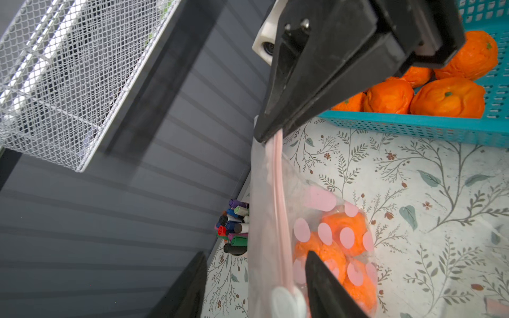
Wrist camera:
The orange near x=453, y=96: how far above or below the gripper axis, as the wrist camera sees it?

Around 0.051 m up, I think.

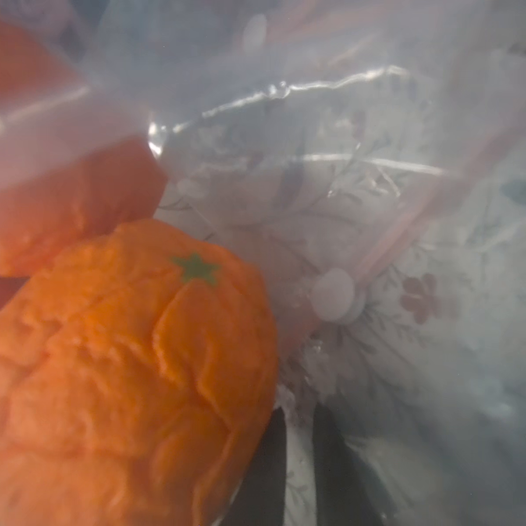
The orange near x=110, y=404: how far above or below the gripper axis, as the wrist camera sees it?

Around 0.037 m up, I think.

